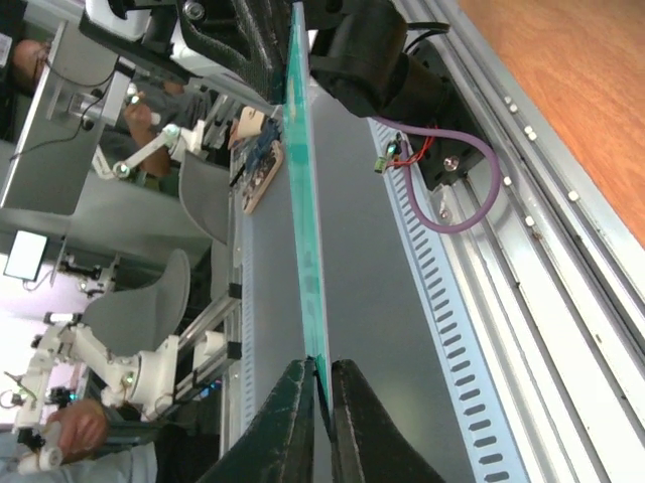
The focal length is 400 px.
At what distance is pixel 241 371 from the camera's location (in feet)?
2.133

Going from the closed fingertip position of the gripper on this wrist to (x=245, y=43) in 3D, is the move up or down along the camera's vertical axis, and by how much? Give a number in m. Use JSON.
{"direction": "up", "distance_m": 0.102}

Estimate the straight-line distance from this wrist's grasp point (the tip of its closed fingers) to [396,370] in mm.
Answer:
297

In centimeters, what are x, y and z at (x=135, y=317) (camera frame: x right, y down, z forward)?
(-68.3, 29.3, 146.4)

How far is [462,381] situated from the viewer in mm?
310

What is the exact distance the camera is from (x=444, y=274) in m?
0.353

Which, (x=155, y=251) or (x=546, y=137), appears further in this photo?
(x=155, y=251)

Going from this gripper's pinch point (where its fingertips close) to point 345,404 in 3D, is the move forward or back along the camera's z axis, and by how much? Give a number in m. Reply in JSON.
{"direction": "back", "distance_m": 0.028}

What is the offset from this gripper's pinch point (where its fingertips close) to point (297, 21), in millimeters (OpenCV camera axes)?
(-7, -93, 11)

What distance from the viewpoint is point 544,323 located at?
273 millimetres

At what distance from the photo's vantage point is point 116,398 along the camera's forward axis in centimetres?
87.3

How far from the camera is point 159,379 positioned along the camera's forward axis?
34.04 inches

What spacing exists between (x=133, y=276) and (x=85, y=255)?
1.376 ft

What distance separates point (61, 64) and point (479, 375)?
810mm

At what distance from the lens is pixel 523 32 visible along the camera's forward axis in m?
0.355

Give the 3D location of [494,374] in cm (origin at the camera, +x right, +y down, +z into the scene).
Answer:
(12.9, 10.0, 29.0)

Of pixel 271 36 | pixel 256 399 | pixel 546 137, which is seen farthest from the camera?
pixel 256 399

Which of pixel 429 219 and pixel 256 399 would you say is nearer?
pixel 429 219

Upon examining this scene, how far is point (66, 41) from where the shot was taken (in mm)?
676

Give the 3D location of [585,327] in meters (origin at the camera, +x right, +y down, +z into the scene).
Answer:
(0.172, 0.058, 0.254)

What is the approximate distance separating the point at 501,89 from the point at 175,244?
3.349m

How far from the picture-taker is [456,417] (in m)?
0.306

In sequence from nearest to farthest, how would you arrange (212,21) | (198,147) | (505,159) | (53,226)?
(212,21), (505,159), (198,147), (53,226)

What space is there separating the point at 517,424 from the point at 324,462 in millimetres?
231

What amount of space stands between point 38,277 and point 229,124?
9.739 ft

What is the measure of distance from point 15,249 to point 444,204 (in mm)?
3605

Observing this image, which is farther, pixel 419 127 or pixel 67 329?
pixel 67 329
